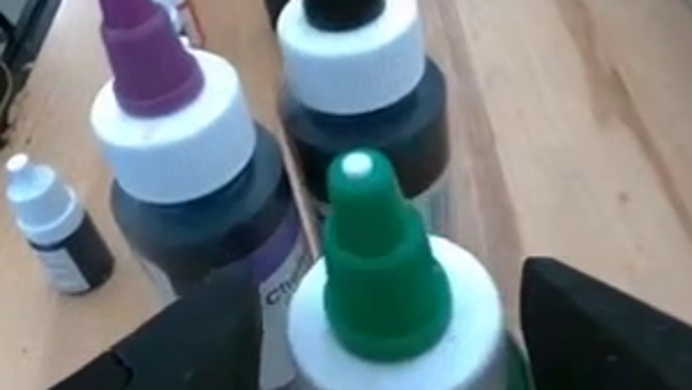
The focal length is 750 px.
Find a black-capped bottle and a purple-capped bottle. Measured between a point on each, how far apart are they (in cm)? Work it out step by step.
Black-capped bottle: at (354, 51), depth ≈ 13.5 cm
Purple-capped bottle: at (176, 178), depth ≈ 13.0 cm
Difference across the image ≈ 3.8 cm
Depth difference = 13.5 − 13.0 = 0.5 cm
Straight-line distance = √(difference across the image² + depth difference²) = √(3.8² + 0.5²) = 3.8 cm
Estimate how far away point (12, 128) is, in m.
0.30
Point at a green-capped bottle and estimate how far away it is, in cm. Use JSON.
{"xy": [393, 351], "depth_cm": 8.5}
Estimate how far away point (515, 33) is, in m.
0.28
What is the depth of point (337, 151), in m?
0.15
